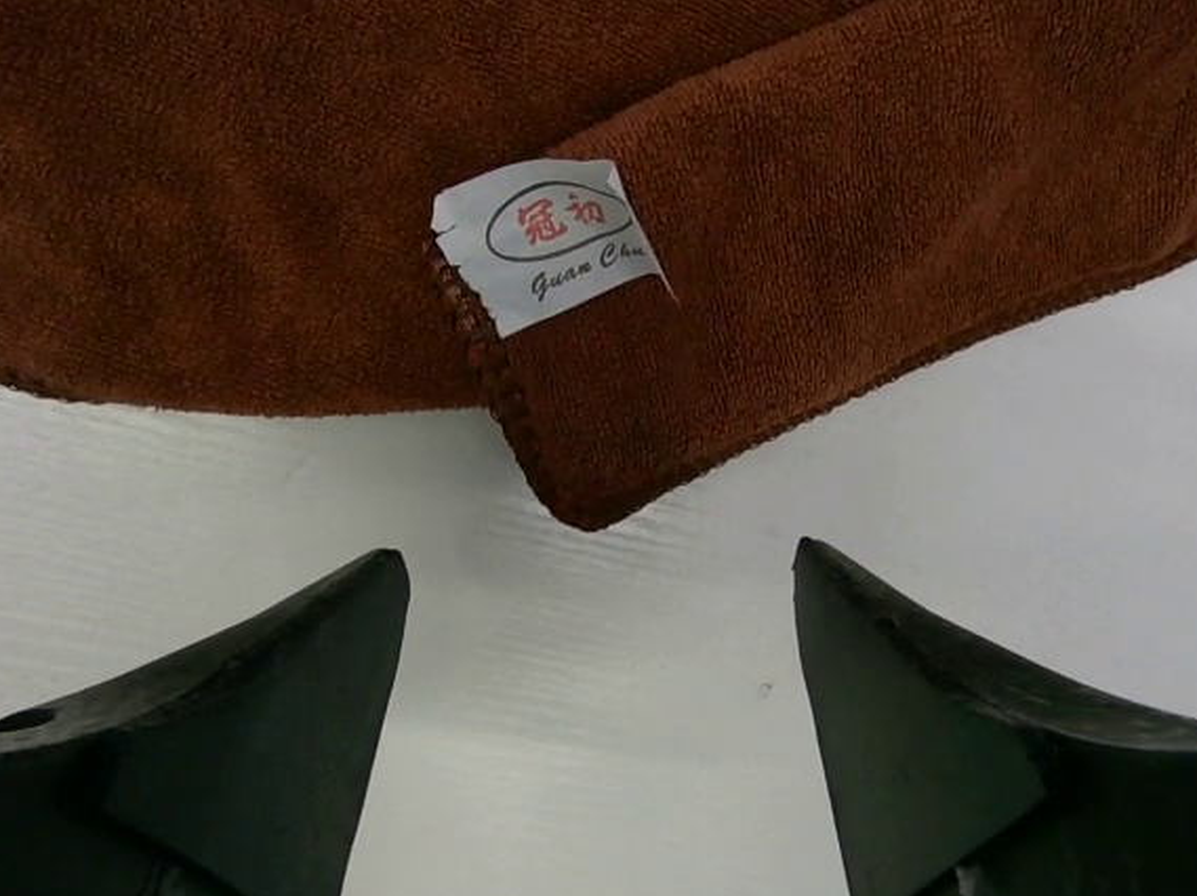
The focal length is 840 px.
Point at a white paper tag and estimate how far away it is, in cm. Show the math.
Position in the image: (541, 234)
Endpoints: (458, 268), (627, 206)
Size in pixels = sqrt((627 - 458)^2 + (268 - 206)^2) = 180 px
Physical size: about 3.3 cm
Distance from the camera = focal length * physical size / size in pixels = 840 * 3.3 / 180 = 15.4 cm
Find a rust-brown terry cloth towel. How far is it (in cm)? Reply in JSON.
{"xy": [890, 154], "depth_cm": 15.4}
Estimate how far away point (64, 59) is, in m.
0.129
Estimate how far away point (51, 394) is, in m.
0.148
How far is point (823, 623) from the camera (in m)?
0.127
